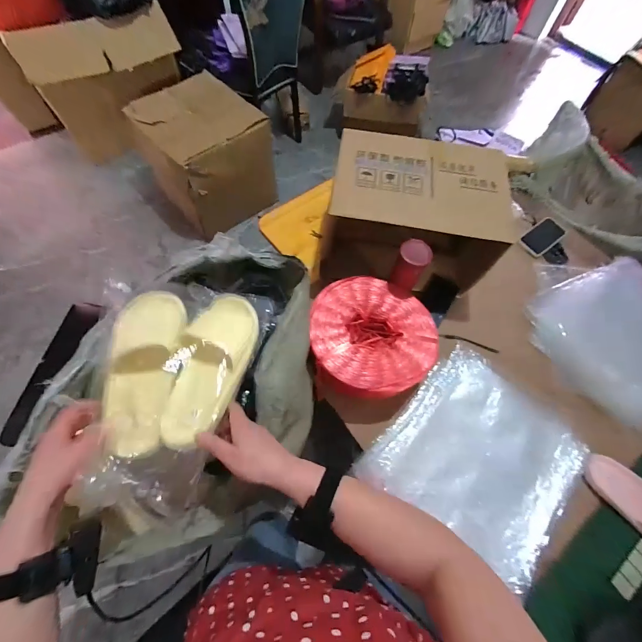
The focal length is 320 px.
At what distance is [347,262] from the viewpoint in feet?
2.764

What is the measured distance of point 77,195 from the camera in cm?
199.4

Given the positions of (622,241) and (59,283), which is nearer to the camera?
(622,241)

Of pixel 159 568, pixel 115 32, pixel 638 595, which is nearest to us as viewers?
pixel 638 595

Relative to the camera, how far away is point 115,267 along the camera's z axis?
5.938 feet

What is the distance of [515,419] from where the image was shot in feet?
2.351

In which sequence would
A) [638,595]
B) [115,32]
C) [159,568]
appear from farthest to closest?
[115,32], [159,568], [638,595]

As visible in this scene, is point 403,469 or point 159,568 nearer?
point 403,469

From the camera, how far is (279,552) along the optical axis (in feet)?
2.143

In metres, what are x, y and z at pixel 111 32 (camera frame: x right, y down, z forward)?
(-1.016, -1.398, 1.535)

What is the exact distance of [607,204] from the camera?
138.9 cm

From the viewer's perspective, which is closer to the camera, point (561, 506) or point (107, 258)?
point (561, 506)

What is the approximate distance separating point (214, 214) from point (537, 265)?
1.402 metres

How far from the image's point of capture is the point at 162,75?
1755mm

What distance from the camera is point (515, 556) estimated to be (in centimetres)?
61.6

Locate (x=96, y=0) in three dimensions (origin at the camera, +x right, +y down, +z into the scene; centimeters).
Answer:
(-102.2, -146.3, 144.5)

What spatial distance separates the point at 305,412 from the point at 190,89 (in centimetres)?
160.6

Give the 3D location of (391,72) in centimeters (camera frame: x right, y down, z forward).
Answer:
(44.2, -156.6, 200.0)

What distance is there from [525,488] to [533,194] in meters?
0.944

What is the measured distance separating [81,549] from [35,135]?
2.597m

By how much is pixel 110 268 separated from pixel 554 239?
206.2cm

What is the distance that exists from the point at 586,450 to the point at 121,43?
247.2cm

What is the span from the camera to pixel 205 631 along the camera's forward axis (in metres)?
0.411
